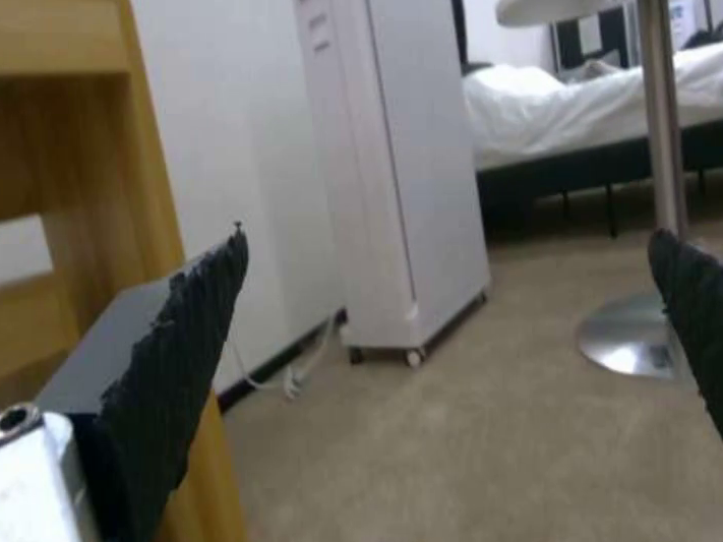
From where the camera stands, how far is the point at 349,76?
1.374m

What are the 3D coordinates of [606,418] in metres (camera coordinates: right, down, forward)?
(0.508, 0.229, 0.968)

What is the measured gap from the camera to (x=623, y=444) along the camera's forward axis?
0.879 meters

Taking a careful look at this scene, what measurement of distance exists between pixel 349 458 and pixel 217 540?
1.193ft

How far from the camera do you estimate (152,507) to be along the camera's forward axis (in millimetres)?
89

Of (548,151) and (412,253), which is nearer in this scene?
(412,253)

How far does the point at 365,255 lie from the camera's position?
1479 mm

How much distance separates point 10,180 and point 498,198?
2.002 m

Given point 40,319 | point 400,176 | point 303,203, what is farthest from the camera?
point 303,203

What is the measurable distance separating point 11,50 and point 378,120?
874mm

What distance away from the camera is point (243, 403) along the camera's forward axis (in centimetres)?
161.3

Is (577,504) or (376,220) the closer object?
(577,504)

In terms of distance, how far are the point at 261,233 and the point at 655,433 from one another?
1.303 meters

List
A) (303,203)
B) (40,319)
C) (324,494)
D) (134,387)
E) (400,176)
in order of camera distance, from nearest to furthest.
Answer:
(134,387) < (40,319) < (324,494) < (400,176) < (303,203)

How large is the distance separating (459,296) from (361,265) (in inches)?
13.98

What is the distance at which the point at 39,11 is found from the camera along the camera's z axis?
63.2 centimetres

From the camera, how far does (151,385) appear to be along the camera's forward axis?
8.9 centimetres

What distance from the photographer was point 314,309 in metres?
1.939

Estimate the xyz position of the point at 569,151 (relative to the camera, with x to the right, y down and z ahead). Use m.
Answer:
(0.960, -0.416, 2.142)

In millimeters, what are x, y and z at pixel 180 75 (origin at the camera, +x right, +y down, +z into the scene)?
(-549, -452, 1543)

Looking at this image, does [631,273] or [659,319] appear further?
[631,273]

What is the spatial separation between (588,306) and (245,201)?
1.160m

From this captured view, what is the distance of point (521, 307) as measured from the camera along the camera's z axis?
5.419 ft
